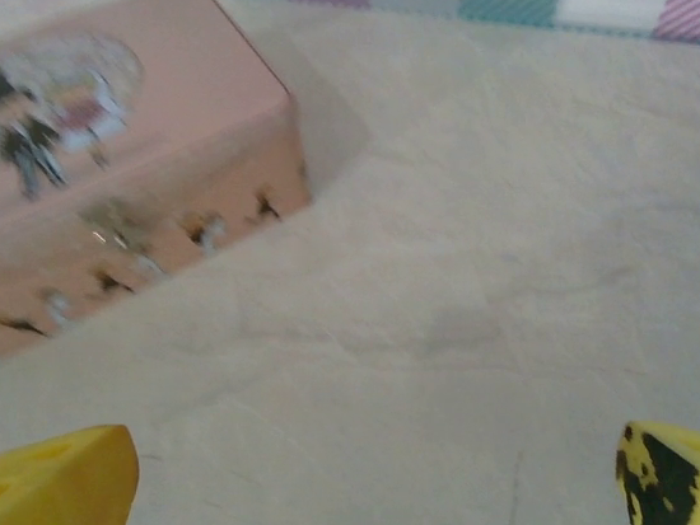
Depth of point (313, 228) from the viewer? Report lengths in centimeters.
I'd say 34.0 centimetres.
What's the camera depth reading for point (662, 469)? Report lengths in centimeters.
Around 7.8 centimetres.
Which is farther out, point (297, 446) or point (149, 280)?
I think point (149, 280).
